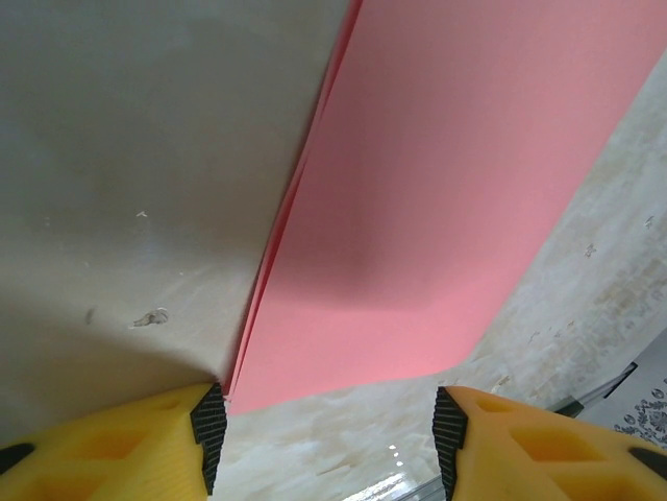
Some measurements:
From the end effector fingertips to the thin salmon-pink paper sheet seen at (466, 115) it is 3 inches.
